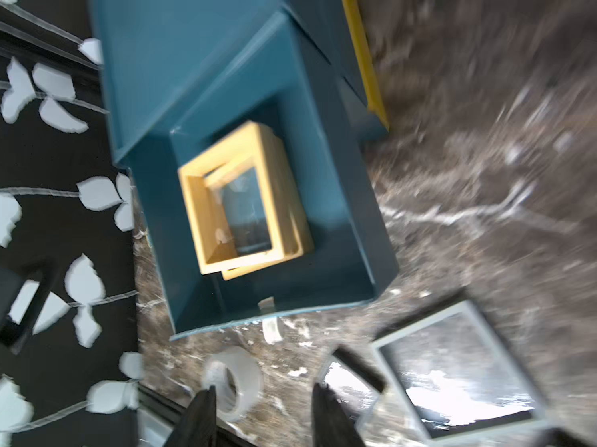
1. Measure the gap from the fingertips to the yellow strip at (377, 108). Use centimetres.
26.9
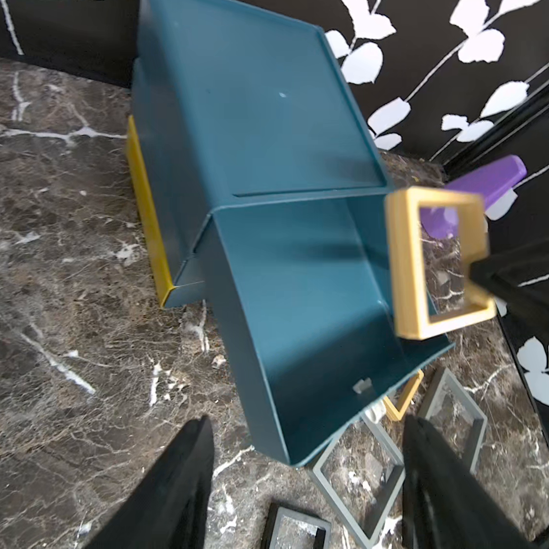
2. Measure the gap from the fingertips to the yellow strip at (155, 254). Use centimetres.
31.8
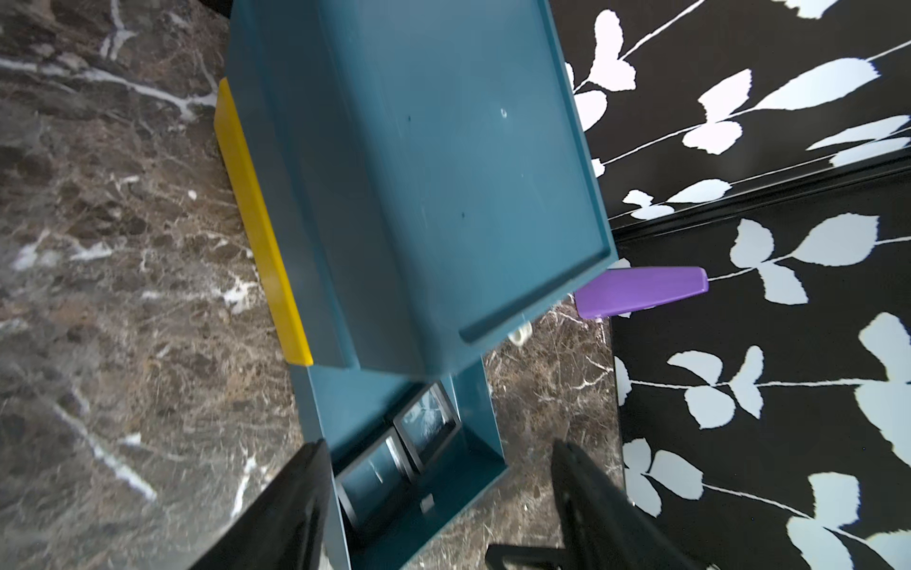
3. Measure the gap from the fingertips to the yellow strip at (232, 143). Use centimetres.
26.2
